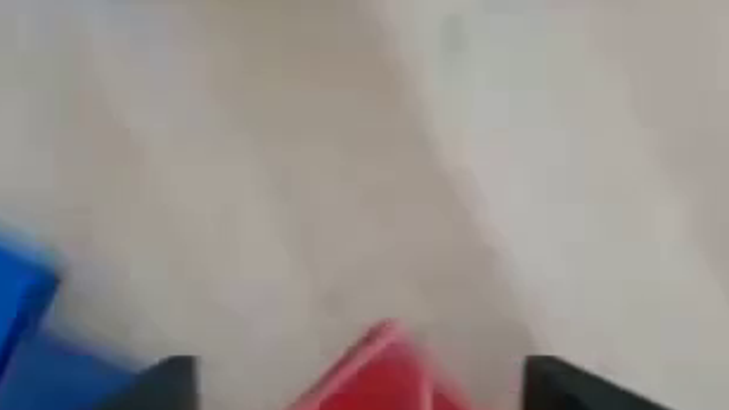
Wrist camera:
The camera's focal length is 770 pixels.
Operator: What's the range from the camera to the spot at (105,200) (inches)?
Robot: roughly 7.7 in
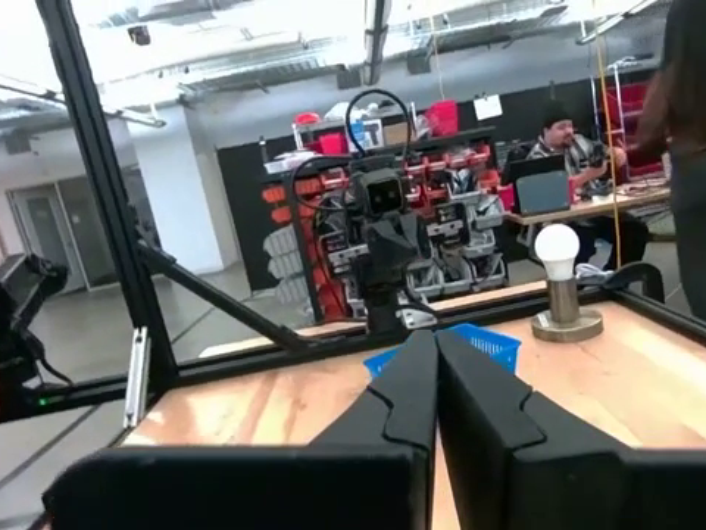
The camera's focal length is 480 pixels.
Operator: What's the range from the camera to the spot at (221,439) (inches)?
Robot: roughly 22.6 in
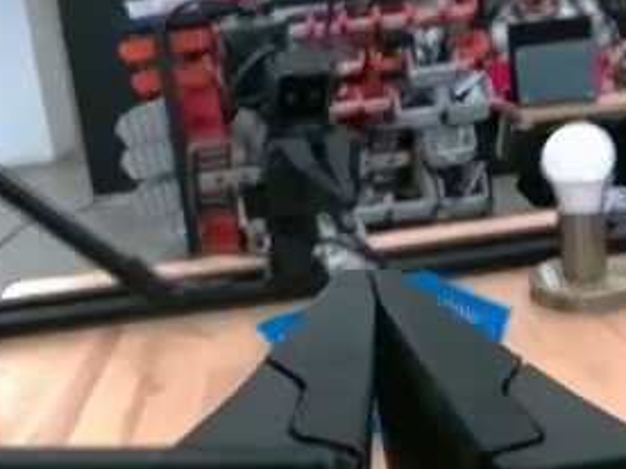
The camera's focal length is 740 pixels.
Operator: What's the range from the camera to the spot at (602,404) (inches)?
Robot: roughly 19.5 in
